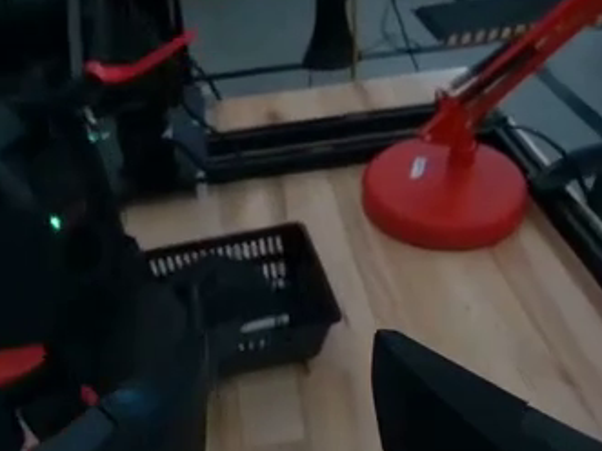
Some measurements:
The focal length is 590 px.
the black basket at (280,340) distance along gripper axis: 27.1 centimetres
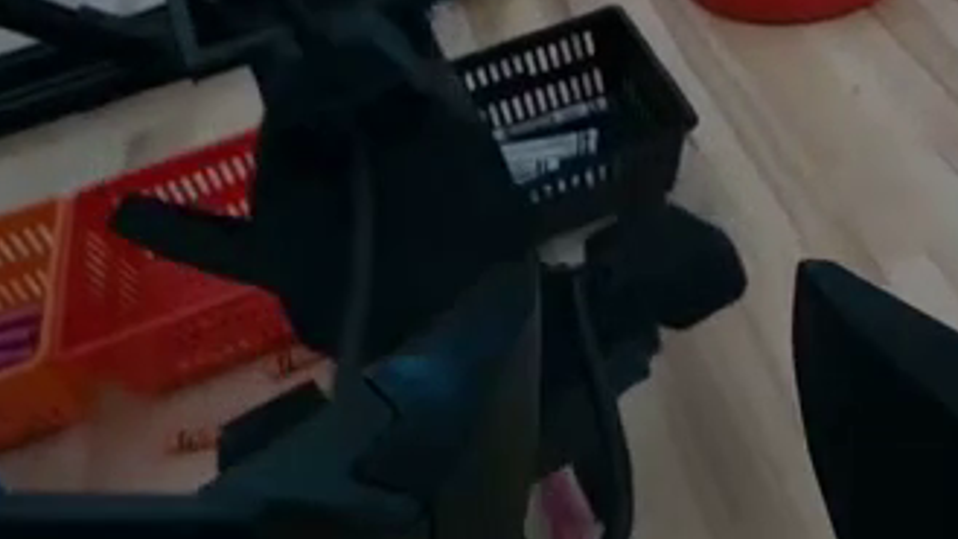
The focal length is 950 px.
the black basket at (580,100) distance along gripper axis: 41.4 centimetres
